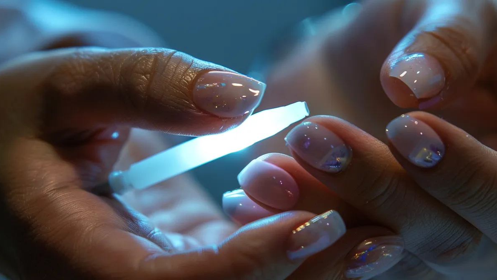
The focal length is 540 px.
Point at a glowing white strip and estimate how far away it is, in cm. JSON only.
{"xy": [207, 148], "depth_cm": 11.5}
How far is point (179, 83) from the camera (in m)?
0.105
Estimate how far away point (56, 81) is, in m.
0.114
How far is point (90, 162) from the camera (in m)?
0.124
